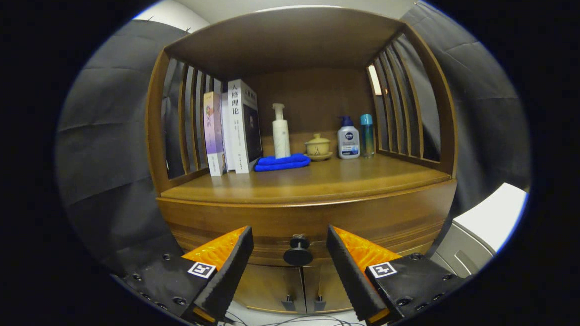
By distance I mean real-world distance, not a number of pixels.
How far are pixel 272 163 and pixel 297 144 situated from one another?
7.09 inches

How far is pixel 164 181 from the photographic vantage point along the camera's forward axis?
9.83 inches

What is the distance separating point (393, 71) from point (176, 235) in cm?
65.4

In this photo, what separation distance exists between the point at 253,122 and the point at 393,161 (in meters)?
0.399

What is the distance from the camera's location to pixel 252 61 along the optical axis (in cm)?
39.3

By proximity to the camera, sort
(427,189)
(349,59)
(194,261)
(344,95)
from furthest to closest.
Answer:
1. (344,95)
2. (349,59)
3. (427,189)
4. (194,261)

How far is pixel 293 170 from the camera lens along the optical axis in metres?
0.360

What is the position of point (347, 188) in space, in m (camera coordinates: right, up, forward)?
(0.079, -0.040, 0.212)

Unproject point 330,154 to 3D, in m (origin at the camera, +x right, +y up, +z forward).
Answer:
(0.112, 0.028, 0.444)

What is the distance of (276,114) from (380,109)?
0.340 m

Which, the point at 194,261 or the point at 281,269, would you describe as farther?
the point at 281,269

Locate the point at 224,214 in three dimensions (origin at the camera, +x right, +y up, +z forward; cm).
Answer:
(-9.3, -8.3, 20.6)

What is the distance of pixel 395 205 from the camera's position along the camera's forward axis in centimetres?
17.8

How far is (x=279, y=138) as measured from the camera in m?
0.436

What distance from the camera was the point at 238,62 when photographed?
381 millimetres

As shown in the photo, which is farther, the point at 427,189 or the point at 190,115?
the point at 190,115

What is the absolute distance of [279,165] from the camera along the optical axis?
1.244 feet

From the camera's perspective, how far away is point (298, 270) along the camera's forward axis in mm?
200

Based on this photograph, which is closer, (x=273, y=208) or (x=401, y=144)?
(x=273, y=208)

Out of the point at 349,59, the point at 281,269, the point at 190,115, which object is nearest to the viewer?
the point at 281,269

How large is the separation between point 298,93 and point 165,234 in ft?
3.208

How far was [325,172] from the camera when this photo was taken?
313 millimetres

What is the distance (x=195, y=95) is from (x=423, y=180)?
548mm
